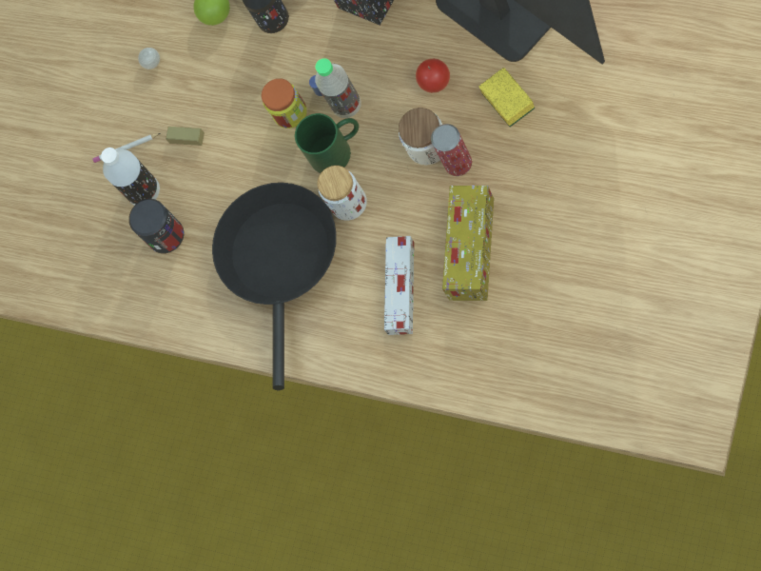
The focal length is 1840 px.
### Is the ball near [148, 58] less than 7 m out from the lens?
yes

### is the camera less than 8 m away from the sponge near [506, 97]
yes

### i need the depth for the block near [185, 135]
3.54 m

### Let me know the depth of the bottle near [337, 88].
3.39 m

### Point [282, 279] — depth?
3.43 m

### How far into the scene is point [5, 62], counting from the camera?
3.72 m

### Give me the depth of point [462, 9].
3.51 m

### Please compare point [308, 265] and point [369, 423] and say which is nearer to the camera.
point [308, 265]

